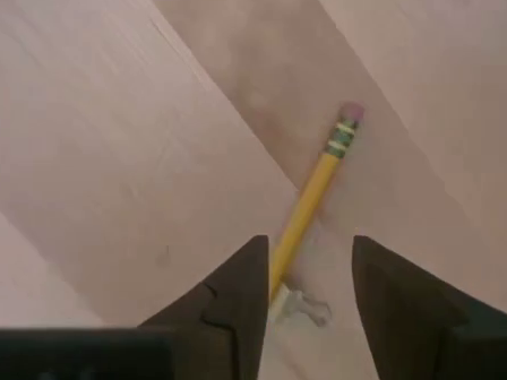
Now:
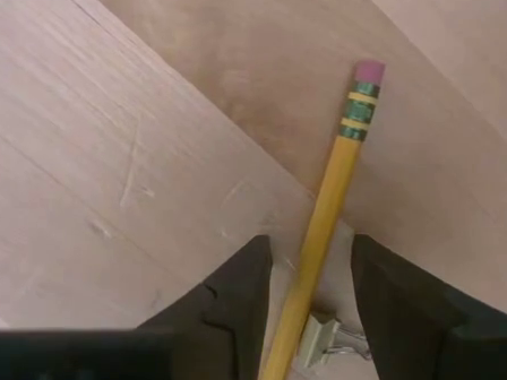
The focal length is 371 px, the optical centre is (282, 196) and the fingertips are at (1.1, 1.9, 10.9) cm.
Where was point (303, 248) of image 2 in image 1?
[284, 232]
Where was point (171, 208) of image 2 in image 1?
[192, 184]
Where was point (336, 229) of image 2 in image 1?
[312, 220]
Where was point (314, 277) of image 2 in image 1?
[287, 256]
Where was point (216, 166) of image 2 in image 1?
[232, 159]
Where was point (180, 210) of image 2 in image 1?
[198, 187]
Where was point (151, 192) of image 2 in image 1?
[178, 170]
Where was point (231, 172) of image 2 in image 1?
[242, 165]
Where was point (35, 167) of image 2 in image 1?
[96, 141]
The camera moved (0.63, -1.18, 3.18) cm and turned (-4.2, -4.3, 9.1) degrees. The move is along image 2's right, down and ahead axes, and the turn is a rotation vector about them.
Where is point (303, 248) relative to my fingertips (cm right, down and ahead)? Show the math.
In image 1: (284, 232)
Lens distortion: small
Without the rotation = (284, 232) rotated by (4.2, 4.3, -9.1) degrees = (315, 202)
Shift in y = 202 - 248 = -46 px
Pixels from centre = 202 - 196 = 6 px
Depth = (focal length * move down - pixels from centre * move ahead) / shift = (371 * (-1.18) - 6 * 3.18) / (-46) = (-437.78 - 19.08) / (-46) = -456.86 / (-46) = 9.9 cm
Right of the camera = (x - centre x) * depth / focal length = (303 - 282) * 9.9 / 371 = 0.6 cm
Down from the camera = (y - centre y) * depth / focal length = (248 - 196) * 9.9 / 371 = 1.4 cm
Offset = (right, down, depth) - fingertips = (0.6, 1.4, 9.9) - (1.1, 1.9, 10.9) = (-0.5, -0.5, -1.0) cm
Between the fingers? yes
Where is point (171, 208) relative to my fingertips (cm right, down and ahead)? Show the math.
In image 1: (192, 184)
Lens distortion: small
Without the rotation = (192, 184) rotated by (4.2, 4.3, -9.1) degrees = (218, 169)
Shift in x = 218 - 171 = 47 px
Pixels from centre = 218 - 282 = -64 px
Depth = (focal length * move right - pixels from centre * move ahead) / shift = (371 * 0.63 - (-64) * 3.18) / 47 = (233.73 - (-203.52)) / 47 = 437.25 / 47 = 9.3 cm
Right of the camera = (x - centre x) * depth / focal length = (171 - 282) * 9.3 / 371 = -2.8 cm
Down from the camera = (y - centre y) * depth / focal length = (208 - 196) * 9.3 / 371 = 0.3 cm
Offset = (right, down, depth) - fingertips = (-2.8, 0.3, 9.3) - (1.1, 1.9, 10.9) = (-3.9, -1.6, -1.6) cm
Between the fingers? no
